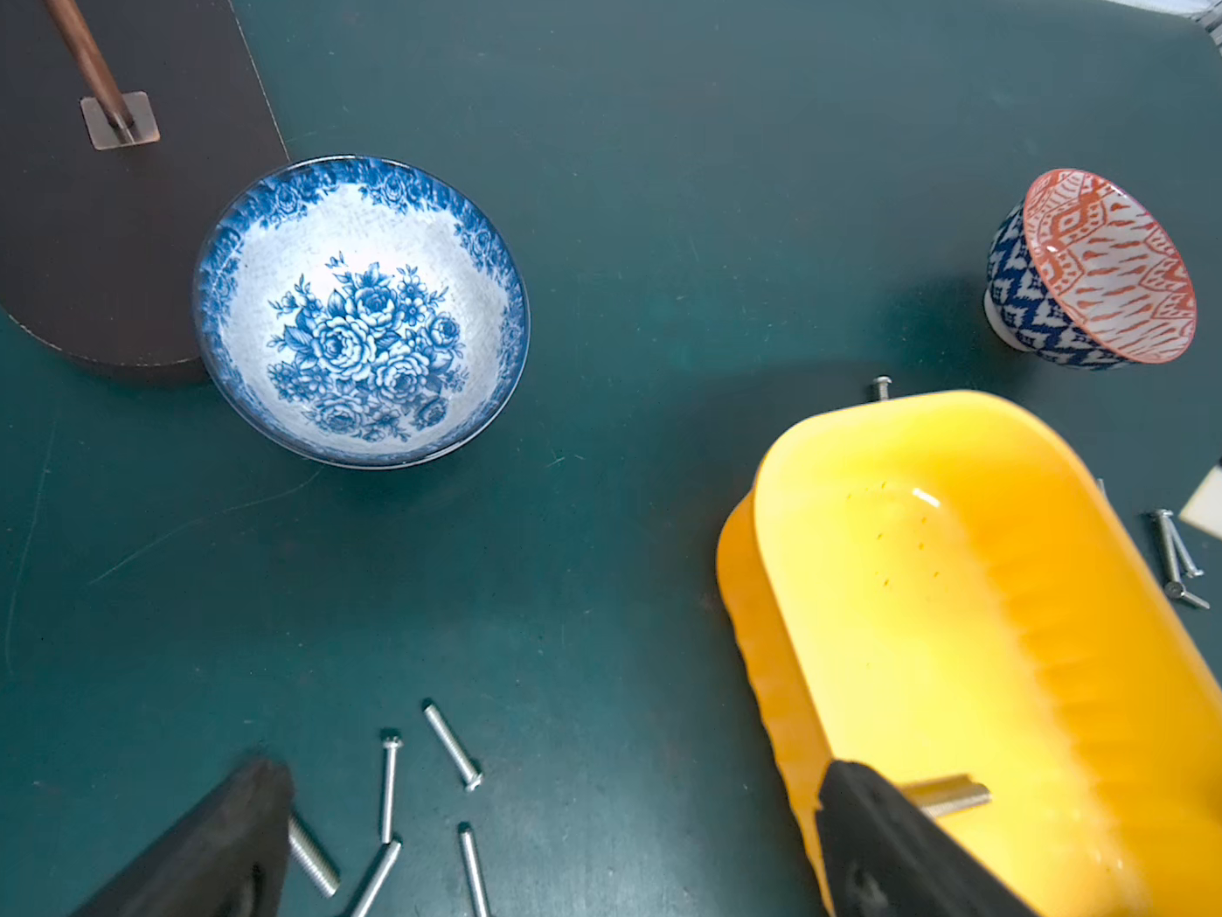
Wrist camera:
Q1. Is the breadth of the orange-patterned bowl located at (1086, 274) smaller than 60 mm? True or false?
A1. false

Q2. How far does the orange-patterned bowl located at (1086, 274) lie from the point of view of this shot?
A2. 360 mm

